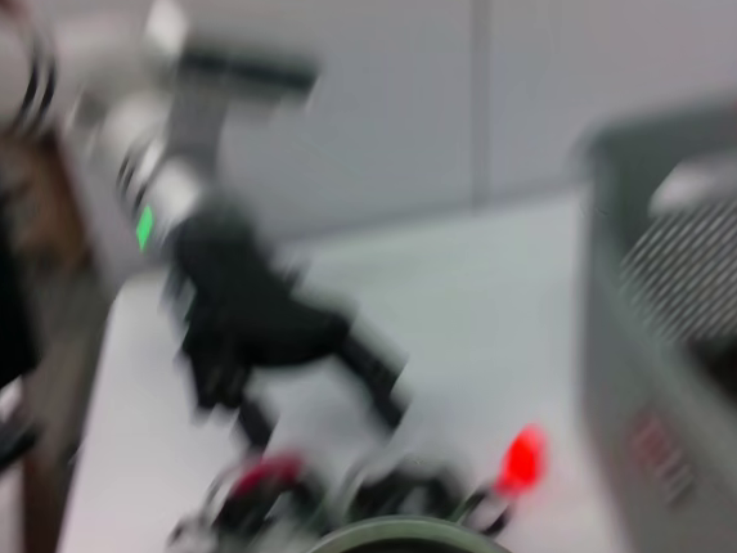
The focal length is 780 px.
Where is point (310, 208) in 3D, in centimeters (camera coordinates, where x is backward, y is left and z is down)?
(-83.4, 6.2, -7.2)

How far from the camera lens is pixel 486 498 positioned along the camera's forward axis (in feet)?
1.557

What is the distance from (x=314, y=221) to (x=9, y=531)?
1.400 ft

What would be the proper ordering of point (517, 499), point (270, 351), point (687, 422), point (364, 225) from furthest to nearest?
1. point (364, 225)
2. point (517, 499)
3. point (270, 351)
4. point (687, 422)

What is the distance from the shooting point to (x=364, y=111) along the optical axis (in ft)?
2.584

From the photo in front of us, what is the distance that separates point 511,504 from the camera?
476mm

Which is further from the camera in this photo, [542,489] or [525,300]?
[525,300]

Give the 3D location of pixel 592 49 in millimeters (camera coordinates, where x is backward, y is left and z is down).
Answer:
(-772, -220, -223)

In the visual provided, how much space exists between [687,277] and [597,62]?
1.068 ft

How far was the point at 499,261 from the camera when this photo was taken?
2.299 feet

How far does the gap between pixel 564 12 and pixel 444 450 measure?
17.92 inches

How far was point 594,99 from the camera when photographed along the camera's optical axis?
80.2cm

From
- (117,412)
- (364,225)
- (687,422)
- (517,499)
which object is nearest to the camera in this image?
(687,422)

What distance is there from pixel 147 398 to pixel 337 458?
0.579ft

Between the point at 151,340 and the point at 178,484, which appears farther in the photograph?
the point at 151,340

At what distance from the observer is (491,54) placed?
0.767 metres

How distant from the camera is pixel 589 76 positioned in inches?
31.01

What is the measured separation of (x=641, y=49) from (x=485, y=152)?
17.9 centimetres

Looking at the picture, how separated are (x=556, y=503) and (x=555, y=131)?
457 mm

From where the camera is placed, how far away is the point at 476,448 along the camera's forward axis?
0.519m

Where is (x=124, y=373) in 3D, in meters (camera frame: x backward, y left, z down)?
(-0.641, 0.200, 0.080)

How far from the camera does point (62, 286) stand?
1.870m
